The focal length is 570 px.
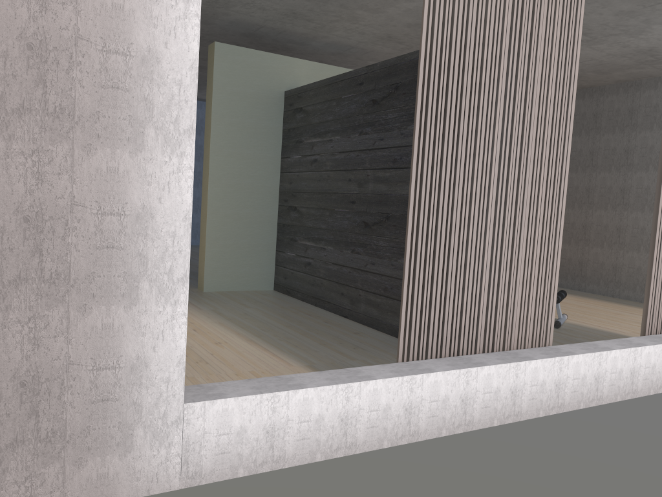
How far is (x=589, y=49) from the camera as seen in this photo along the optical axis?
6.03 m

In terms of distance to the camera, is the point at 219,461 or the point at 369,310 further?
the point at 369,310

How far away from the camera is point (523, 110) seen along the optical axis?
3.04 m

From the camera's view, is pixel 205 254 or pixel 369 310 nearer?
pixel 369 310

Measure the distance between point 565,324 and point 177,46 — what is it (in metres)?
4.62

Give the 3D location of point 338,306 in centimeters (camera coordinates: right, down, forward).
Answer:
(7, 52, 511)

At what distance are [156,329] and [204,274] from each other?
402 cm

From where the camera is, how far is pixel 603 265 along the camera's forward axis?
757 centimetres

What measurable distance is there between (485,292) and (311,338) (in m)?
1.57

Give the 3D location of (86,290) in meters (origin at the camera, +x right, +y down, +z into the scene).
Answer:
(-0.77, 0.13, 1.80)

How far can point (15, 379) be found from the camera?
1.73m

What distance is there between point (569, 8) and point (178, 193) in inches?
96.4

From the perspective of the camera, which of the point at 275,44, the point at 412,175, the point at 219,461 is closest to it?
the point at 219,461

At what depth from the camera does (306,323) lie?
469cm

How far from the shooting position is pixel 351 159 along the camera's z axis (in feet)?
16.3

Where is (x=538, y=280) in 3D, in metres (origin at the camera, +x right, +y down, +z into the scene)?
(1.16, 0.18, 3.20)

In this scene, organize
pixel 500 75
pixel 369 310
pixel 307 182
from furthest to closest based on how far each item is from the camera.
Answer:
1. pixel 307 182
2. pixel 369 310
3. pixel 500 75

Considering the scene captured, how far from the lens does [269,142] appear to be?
6.10 metres

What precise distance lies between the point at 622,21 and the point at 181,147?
15.6 ft

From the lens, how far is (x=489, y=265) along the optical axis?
117 inches

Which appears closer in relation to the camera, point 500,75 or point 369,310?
point 500,75

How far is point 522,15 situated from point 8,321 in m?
2.70

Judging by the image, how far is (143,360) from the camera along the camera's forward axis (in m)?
1.92
